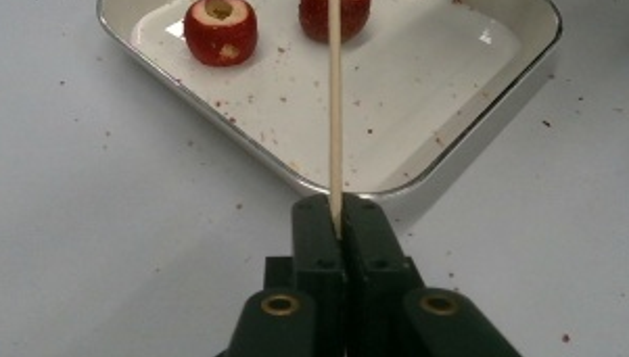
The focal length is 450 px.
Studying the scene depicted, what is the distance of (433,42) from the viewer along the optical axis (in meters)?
0.21

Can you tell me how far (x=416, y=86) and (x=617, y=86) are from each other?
0.09 m

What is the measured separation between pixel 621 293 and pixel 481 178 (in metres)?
0.06

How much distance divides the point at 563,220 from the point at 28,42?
0.22 meters

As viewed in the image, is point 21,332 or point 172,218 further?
point 172,218

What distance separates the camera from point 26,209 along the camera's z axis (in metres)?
0.14

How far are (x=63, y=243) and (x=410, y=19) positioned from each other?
17.2 centimetres

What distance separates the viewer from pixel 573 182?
6.71 inches

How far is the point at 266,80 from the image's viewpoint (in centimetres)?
18.2

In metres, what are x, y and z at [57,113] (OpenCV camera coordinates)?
(-0.097, -0.025, 0.166)

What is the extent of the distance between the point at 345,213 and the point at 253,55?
4.72 inches

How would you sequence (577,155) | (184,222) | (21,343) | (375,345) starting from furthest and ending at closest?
(577,155) → (184,222) → (21,343) → (375,345)

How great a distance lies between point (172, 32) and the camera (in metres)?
0.19

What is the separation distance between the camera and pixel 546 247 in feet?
0.50

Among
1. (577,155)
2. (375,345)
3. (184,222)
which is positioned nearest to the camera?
(375,345)

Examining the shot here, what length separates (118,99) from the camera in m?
0.17

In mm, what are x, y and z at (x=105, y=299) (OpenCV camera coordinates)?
(-61, 36, 127)

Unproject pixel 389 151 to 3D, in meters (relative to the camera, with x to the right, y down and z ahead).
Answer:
(0.027, -0.010, 0.167)

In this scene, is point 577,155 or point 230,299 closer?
point 230,299

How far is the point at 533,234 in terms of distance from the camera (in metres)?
0.15

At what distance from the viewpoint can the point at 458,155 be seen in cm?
17.2

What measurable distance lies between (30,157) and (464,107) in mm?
163

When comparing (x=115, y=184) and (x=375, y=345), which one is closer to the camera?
(x=375, y=345)
